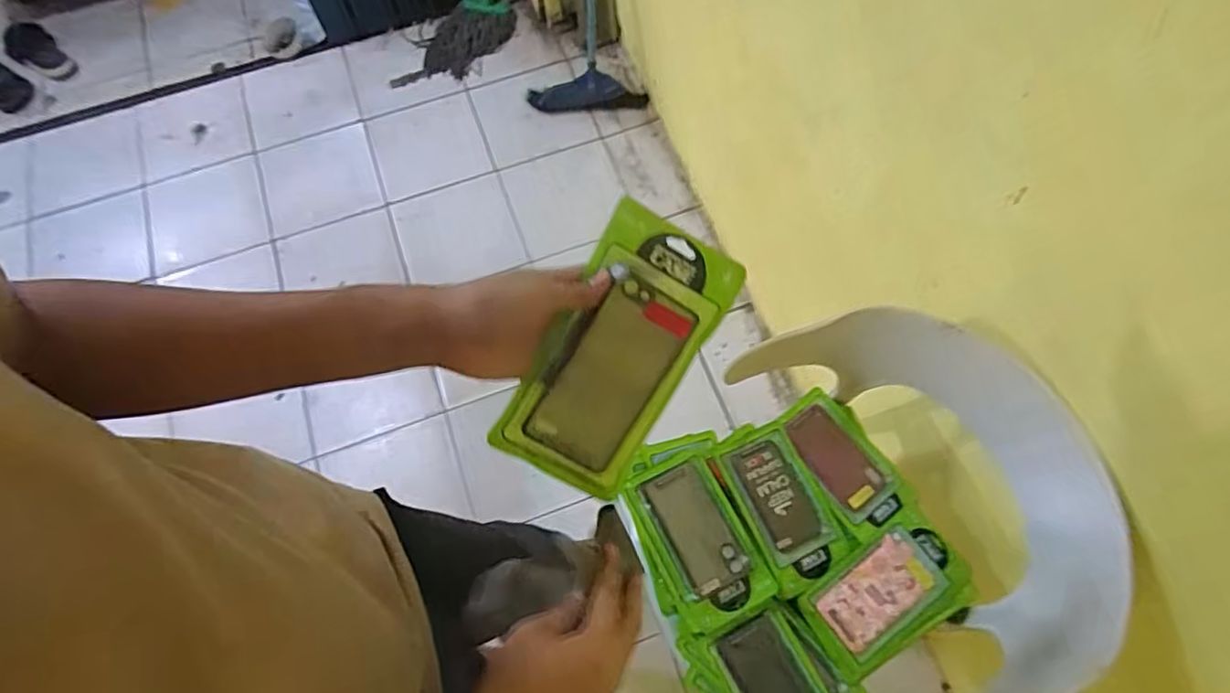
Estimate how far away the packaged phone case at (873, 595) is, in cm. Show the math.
Opposite edges: (818, 647), (951, 548)
True size ~ 21.2 cm
Size in pixels = sqrt((951 - 818)**2 + (647 - 548)**2) = 166 px
Focal length ~ 650 px
Distance from the camera = focal length * true size / size in pixels = 650 * 21.2 / 166 = 83.0 cm
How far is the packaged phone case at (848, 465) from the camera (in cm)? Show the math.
Opposite edges: (802, 397), (887, 524)
True size ~ 21.4 cm
Size in pixels = sqrt((887 - 802)**2 + (524 - 397)**2) = 153 px
Distance from the camera = focal length * true size / size in pixels = 650 * 21.4 / 153 = 90.9 cm
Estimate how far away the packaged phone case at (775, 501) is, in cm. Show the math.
Opposite edges: (742, 428), (819, 579)
True size ~ 22.8 cm
Size in pixels = sqrt((819 - 742)**2 + (579 - 428)**2) = 169 px
Distance from the camera = focal length * true size / size in pixels = 650 * 22.8 / 169 = 87.7 cm
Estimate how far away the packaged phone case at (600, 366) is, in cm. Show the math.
Opposite edges: (687, 231), (550, 476)
True size ~ 20.7 cm
Size in pixels = sqrt((687 - 550)**2 + (476 - 231)**2) = 281 px
Distance from the camera = focal length * true size / size in pixels = 650 * 20.7 / 281 = 47.9 cm
